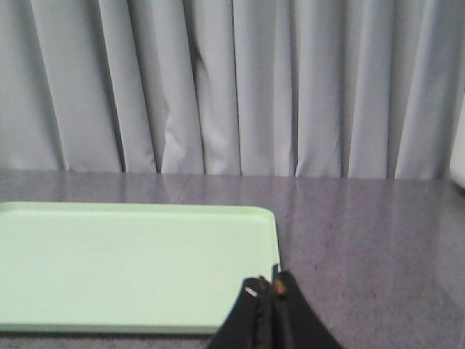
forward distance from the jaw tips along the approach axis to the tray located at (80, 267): 27 centimetres
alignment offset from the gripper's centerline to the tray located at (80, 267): 18 centimetres left, 14 centimetres down
